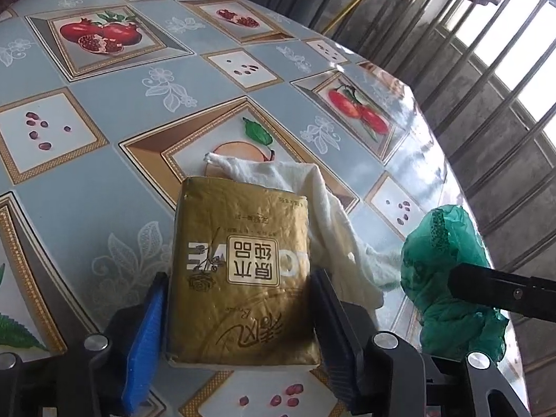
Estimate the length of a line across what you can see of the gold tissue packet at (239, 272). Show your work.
Physical size ≈ 4.9 cm
Endpoints: (172, 272), (308, 272)
Size in the image = 308 - 172 = 136 px
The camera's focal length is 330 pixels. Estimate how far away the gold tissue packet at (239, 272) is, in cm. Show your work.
Distance = focal length · physical size / size in the image = 330 · 4.9 / 136 = 11.9 cm
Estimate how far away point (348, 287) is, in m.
0.170
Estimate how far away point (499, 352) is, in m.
0.113
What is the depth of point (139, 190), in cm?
18.2
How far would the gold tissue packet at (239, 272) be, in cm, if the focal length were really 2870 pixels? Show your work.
Distance = focal length · physical size / size in the image = 2870 · 4.9 / 136 = 103.4 cm
